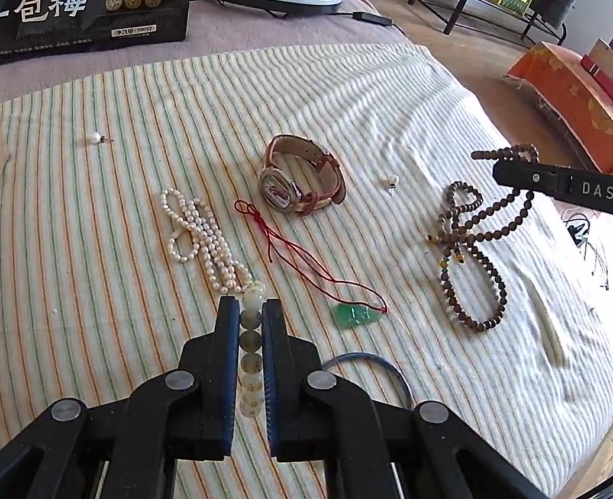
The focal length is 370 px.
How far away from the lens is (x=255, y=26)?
1.234 feet

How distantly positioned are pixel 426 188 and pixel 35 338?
30.9 centimetres

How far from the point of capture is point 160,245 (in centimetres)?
20.6

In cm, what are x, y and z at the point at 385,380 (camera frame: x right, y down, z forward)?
(5.0, 8.0, 21.2)

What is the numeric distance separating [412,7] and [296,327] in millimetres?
2028

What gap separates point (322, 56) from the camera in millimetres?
374

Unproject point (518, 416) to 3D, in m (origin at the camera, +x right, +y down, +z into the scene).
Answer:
(0.166, 0.129, 0.224)

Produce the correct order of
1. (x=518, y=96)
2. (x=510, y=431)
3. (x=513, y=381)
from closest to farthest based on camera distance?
(x=510, y=431) < (x=513, y=381) < (x=518, y=96)

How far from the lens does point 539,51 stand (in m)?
1.206

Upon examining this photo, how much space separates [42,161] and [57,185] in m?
0.028

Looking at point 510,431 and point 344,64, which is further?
point 344,64

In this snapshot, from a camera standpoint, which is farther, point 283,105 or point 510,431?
point 283,105

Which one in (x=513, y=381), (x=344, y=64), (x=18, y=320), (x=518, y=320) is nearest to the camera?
(x=18, y=320)

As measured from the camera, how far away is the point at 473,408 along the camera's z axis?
21.8 cm

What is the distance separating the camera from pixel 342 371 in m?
0.205

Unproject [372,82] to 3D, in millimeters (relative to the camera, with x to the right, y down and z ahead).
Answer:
(78, -180, 367)

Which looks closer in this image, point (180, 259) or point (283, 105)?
point (180, 259)

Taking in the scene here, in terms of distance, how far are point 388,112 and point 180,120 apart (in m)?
0.206

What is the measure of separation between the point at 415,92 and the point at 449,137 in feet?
0.232

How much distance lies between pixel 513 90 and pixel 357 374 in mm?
1743

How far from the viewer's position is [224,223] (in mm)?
229

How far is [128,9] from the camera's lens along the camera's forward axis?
10.46 inches

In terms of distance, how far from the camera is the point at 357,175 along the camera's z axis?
288 mm
